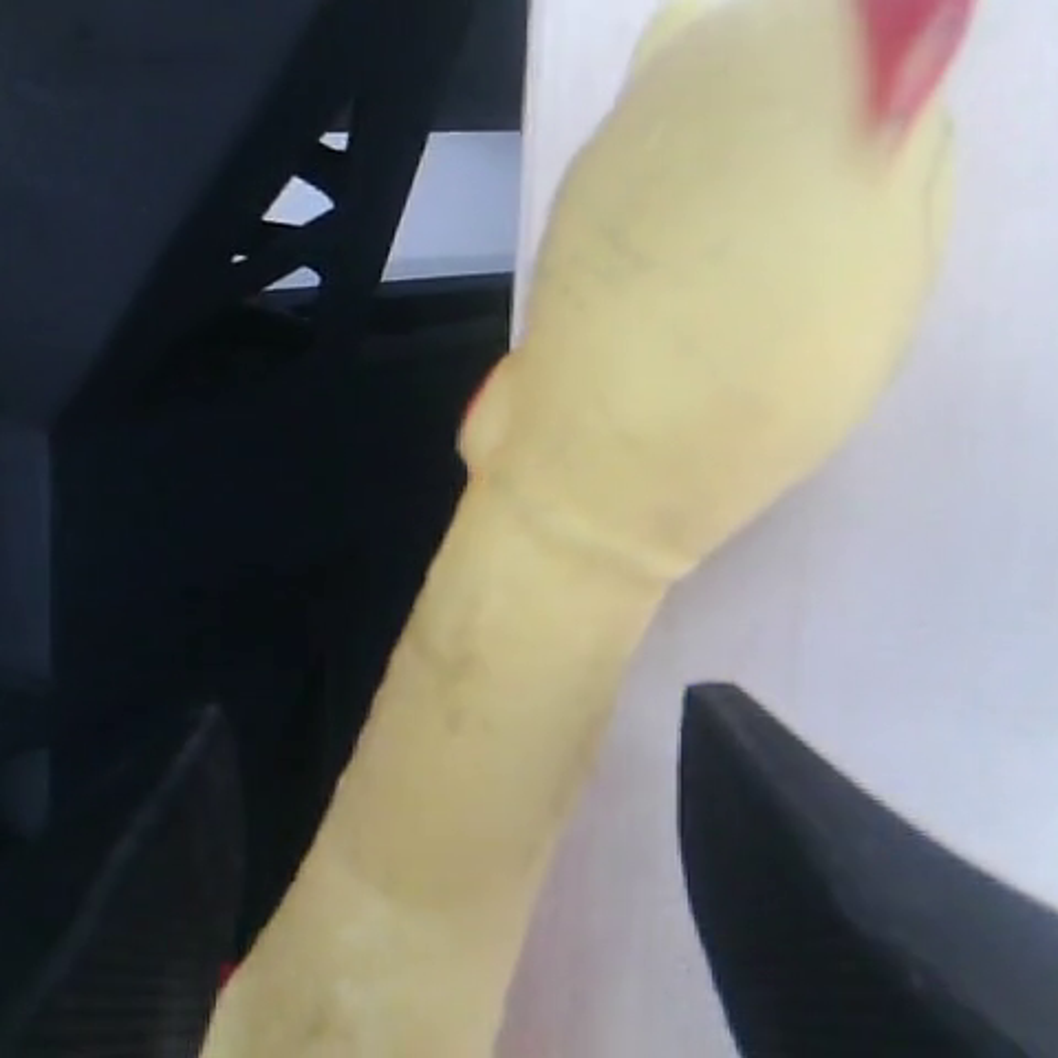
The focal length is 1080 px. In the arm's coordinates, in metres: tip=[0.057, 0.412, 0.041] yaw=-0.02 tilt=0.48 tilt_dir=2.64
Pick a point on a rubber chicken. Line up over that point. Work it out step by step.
Rubber chicken: at (624, 395)
Spot straight below the gripper: (468, 778)
Error right in the image ≈ 0.016 m
Error up in the image ≈ 0.043 m
Image right, in the arm's axes = (cos(yaw), sin(yaw)) = (cos(-0.02), sin(-0.02)) = (1.000, -0.020)
Image up, in the arm's axes = (-sin(yaw), cos(yaw)) = (0.020, 1.000)
Move = error right × image right + error up × image up = 0.016 × (1.000, -0.020) + 0.043 × (0.020, 1.000) = (0.017, 0.043) m
Target = tip + move = (0.057, 0.412) + (0.017, 0.043) = (0.074, 0.455) m
Length of the move = √(0.017² + 0.043²) = 0.046 m
Already lined up (within 0.02 m)? 0.046 ≥ 0.02, so no
